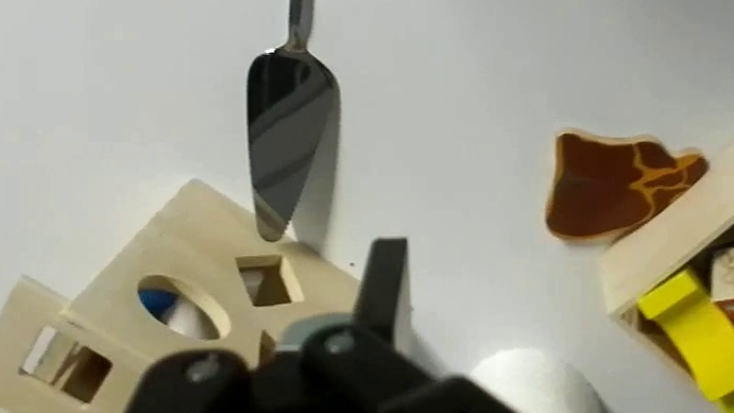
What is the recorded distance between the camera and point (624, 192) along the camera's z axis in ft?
1.373

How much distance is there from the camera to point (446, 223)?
456 millimetres

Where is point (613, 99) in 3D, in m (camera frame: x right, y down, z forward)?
(0.132, -0.058, 0.404)

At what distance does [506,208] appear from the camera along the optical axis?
1.458ft

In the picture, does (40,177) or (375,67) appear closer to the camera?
(375,67)

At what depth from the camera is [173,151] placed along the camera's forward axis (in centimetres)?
47.0

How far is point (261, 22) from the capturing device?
42.5 centimetres

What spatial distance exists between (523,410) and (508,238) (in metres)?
0.097

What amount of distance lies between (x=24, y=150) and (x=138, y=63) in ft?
0.315

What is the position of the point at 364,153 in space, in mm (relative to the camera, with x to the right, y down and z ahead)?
(-1, -30, 446)

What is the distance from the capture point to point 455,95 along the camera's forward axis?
0.421 m

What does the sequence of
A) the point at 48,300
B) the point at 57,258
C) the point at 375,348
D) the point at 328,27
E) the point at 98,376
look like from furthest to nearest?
the point at 57,258 > the point at 328,27 > the point at 98,376 > the point at 48,300 > the point at 375,348

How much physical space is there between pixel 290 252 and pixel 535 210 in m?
0.145

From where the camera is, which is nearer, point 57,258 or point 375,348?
point 375,348

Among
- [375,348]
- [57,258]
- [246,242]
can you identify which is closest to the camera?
[375,348]

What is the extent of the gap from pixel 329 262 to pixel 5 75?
0.212 m

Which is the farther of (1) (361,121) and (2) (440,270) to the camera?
(2) (440,270)

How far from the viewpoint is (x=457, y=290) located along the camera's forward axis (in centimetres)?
47.5

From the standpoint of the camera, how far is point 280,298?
44.7 centimetres

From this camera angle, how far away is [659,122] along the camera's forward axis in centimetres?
40.4

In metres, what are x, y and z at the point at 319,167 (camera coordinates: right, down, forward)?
(-0.027, -0.023, 0.456)

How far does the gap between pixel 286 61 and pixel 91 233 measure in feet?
0.577

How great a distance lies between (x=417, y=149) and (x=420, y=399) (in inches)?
13.69
